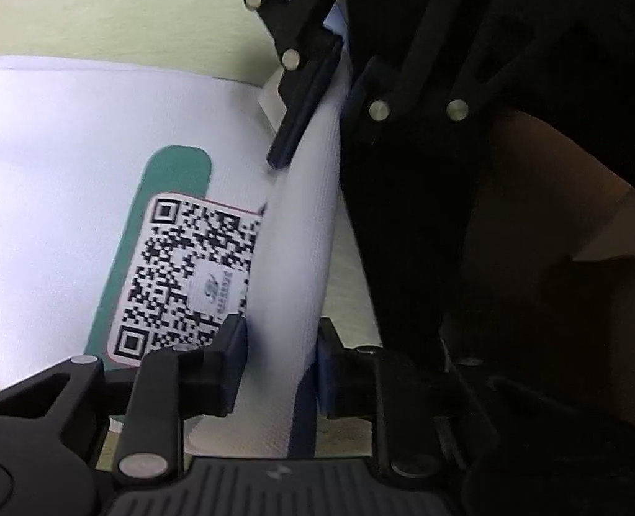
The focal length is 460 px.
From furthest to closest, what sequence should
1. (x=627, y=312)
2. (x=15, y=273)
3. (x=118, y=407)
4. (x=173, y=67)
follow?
1. (x=627, y=312)
2. (x=173, y=67)
3. (x=15, y=273)
4. (x=118, y=407)

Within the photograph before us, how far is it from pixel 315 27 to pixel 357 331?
0.406 ft

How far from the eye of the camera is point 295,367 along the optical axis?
0.457 feet

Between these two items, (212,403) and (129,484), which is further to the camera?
(212,403)

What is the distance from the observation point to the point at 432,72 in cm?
16.1

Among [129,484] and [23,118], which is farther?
[23,118]

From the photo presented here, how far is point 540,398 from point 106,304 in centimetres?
15.7

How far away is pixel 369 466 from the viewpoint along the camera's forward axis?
65 mm

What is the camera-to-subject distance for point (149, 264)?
0.178 meters

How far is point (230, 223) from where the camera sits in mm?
188

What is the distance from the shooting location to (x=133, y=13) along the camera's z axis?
25.3 cm

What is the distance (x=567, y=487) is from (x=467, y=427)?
0.097 feet

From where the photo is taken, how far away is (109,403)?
0.089m

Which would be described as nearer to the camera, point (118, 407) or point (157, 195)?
point (118, 407)

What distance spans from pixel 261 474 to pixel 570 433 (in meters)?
0.052

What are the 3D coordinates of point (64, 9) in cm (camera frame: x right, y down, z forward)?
(-18.5, -18.1, 26.6)

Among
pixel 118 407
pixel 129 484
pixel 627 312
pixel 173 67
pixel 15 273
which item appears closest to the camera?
pixel 129 484

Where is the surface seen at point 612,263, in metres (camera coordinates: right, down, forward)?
(0.430, 0.017, 0.573)

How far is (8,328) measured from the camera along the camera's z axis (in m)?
0.164

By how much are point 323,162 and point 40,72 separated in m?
0.177

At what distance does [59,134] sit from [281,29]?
123 mm

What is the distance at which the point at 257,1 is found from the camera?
17.1cm

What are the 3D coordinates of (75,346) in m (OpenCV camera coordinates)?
(-0.095, 0.037, 0.163)
